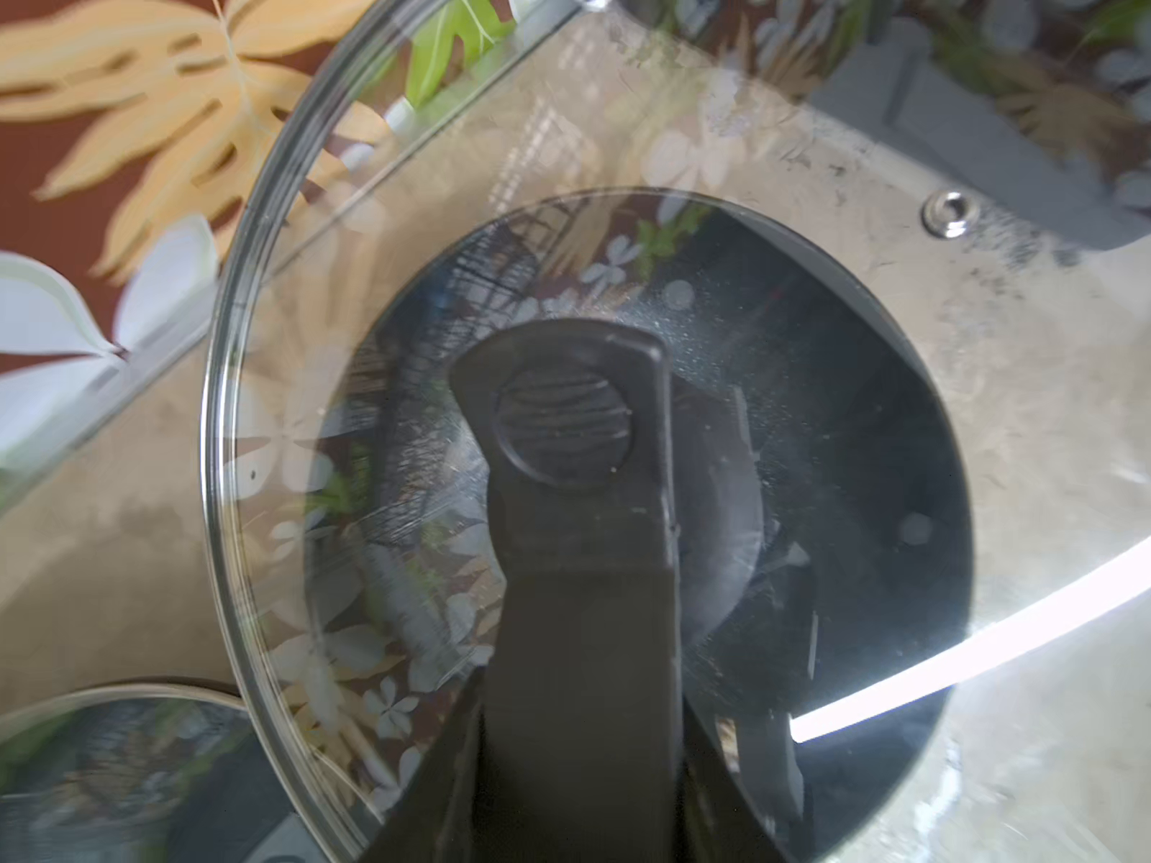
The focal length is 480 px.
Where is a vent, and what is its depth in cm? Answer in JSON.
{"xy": [949, 213], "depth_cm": 34.0}
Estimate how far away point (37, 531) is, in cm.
32.2
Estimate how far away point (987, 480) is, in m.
0.308
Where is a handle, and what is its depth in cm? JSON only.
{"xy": [578, 448], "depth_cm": 7.8}
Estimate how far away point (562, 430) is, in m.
0.077
